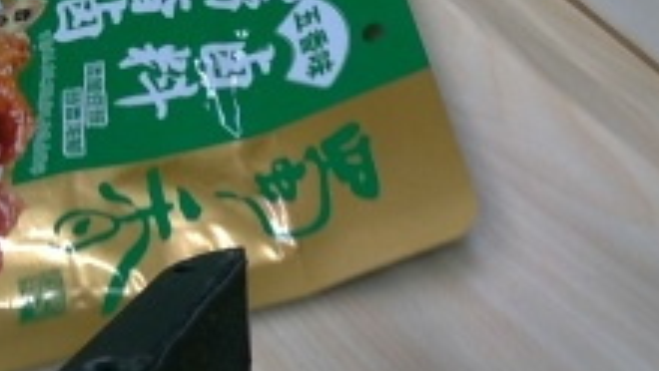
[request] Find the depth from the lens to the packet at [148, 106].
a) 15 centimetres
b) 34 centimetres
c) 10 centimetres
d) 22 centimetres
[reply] d
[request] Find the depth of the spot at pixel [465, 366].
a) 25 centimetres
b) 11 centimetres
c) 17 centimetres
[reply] c
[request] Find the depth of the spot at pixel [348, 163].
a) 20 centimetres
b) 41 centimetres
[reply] a
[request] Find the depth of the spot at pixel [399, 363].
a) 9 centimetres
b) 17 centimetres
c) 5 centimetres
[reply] b
